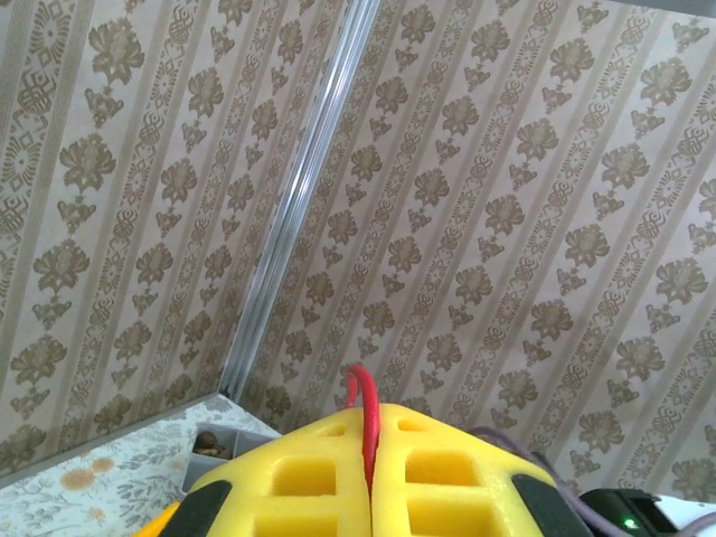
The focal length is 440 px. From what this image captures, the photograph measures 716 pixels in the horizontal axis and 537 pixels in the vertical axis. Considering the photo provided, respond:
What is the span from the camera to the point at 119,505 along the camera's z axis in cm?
59.2

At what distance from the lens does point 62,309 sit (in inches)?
22.37

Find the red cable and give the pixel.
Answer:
(371,423)

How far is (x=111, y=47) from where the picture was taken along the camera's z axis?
489 millimetres

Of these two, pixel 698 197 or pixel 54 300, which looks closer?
pixel 54 300

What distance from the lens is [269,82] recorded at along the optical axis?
72.6cm

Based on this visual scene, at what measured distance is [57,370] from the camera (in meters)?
0.600

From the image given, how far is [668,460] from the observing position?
0.673 m

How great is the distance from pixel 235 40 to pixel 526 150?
0.495 meters

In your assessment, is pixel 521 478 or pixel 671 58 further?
pixel 671 58

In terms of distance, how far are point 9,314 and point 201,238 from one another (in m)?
0.293

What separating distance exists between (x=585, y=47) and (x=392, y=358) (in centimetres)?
62.9

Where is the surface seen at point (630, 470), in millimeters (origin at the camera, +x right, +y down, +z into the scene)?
(432, 323, 693)

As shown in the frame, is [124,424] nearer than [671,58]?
No

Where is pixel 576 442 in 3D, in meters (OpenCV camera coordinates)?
(0.359, 0.290, 0.722)

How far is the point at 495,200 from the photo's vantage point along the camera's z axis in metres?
0.762

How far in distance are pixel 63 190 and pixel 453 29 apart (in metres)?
0.674

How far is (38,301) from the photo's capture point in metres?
0.536
